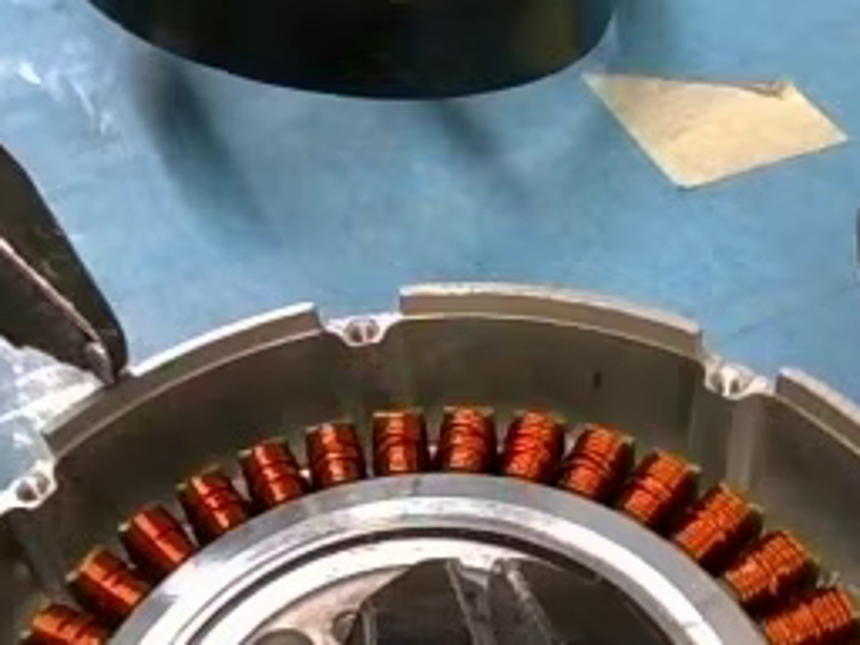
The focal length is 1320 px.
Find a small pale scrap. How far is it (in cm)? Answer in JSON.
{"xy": [707, 132], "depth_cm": 18.5}
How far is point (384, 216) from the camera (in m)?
0.185
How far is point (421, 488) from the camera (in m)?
0.120
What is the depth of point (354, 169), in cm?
19.1
